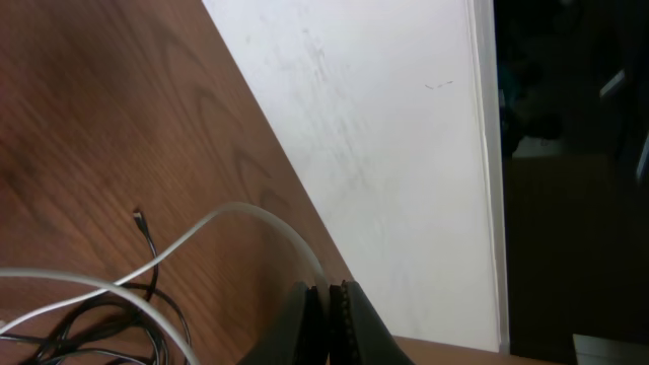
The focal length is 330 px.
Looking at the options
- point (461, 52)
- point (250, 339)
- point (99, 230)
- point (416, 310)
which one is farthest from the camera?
point (416, 310)

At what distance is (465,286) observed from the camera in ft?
2.537

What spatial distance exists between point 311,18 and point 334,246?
1.776 feet

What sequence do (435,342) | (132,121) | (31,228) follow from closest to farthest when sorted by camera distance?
1. (31,228)
2. (132,121)
3. (435,342)

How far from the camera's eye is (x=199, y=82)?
1.551 feet

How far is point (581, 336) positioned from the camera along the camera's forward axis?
896 mm

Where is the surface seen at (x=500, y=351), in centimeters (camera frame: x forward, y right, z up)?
(95.4, 50.7, -49.3)

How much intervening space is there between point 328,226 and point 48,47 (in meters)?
0.590

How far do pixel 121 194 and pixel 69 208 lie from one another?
5.2 centimetres

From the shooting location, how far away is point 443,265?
74.3 cm

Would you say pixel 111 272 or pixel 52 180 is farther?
pixel 111 272

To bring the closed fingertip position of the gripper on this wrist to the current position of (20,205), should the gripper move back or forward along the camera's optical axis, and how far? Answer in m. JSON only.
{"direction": "forward", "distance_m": 0.197}

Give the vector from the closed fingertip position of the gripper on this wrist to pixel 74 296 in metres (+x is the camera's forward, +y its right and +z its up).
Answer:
(0.230, -0.251, -0.080)

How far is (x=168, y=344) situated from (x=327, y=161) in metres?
0.385

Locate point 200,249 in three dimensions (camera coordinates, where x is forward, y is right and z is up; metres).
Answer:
(0.464, -0.179, -0.095)

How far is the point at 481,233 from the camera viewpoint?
0.633 meters

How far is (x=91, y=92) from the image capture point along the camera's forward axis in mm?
346

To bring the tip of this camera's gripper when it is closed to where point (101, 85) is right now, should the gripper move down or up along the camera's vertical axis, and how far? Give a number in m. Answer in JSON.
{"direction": "up", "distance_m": 0.139}

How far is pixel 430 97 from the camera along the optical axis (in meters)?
0.472

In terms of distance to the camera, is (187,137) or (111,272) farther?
(187,137)

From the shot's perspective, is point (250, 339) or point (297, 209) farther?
point (297, 209)

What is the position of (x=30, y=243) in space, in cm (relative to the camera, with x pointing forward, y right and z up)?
(29.7, -26.9, -5.6)

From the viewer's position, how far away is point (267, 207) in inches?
23.58

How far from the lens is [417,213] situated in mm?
652

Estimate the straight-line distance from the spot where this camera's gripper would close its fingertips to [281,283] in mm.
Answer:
563

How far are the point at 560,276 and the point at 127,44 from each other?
112.3 centimetres

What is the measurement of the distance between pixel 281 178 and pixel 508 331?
80.4 centimetres
